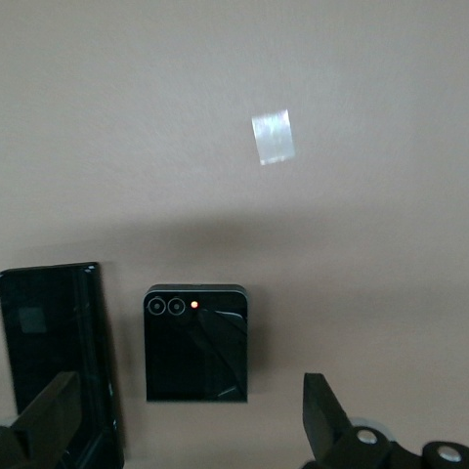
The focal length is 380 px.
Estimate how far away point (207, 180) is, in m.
0.26
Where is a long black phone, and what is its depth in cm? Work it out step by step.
Pixel: (51, 305)
Opposite edges: (12, 376), (111, 362)
Size in the image = √((111 - 12)² + (376 - 362)²) = 100 px
Real size ≈ 7.1 cm
Distance = focal length × real size / size in the image = 380 × 7.1 / 100 = 27.0 cm
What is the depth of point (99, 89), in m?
0.25
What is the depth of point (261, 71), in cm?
24.3
